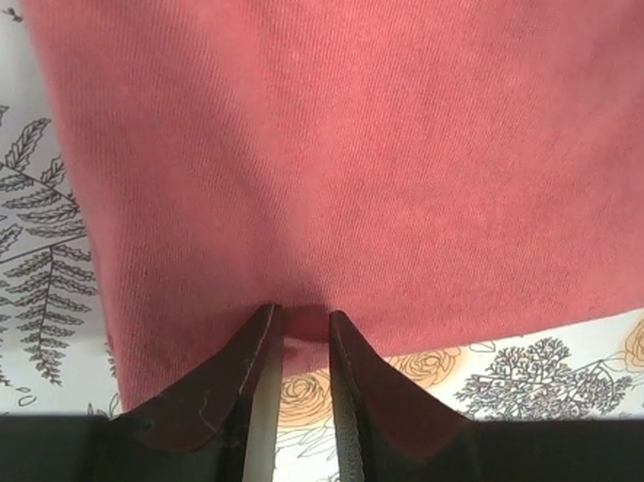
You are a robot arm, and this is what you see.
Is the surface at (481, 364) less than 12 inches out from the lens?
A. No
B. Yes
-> B. Yes
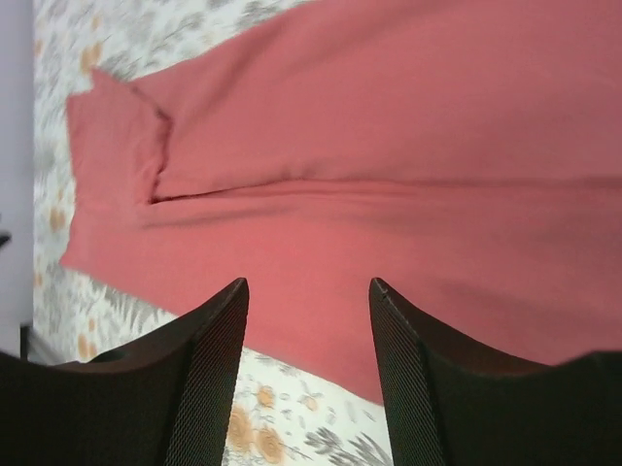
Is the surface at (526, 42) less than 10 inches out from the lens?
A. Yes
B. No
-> A. Yes
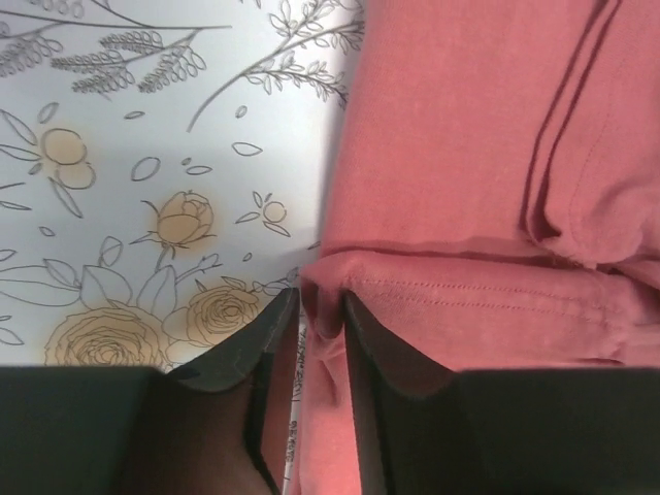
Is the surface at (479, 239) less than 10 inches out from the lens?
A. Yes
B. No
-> A. Yes
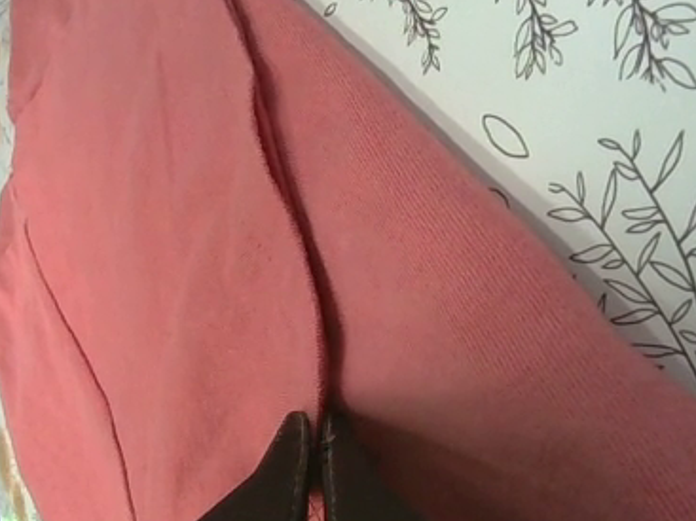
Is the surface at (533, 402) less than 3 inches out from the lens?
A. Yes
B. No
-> B. No
